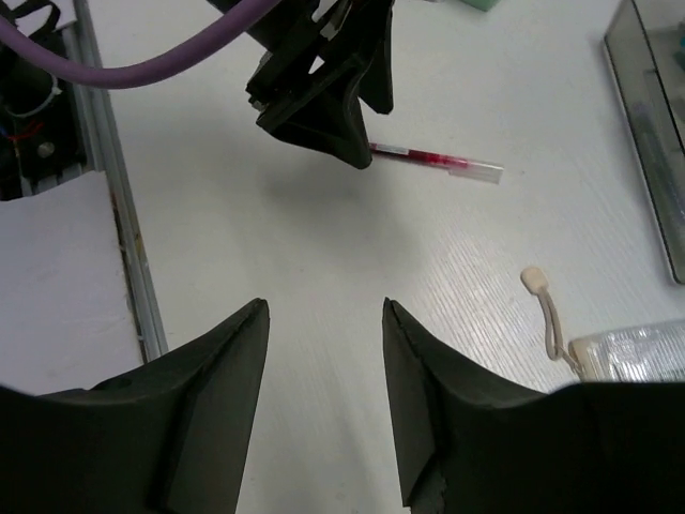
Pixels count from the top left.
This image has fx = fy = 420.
the point at (x=278, y=330) or the point at (x=218, y=449) in front:
the point at (x=218, y=449)
camera-to-point at (x=336, y=313) distance:
347 millimetres
the point at (x=475, y=478) / the point at (x=317, y=278) distance:
306 millimetres
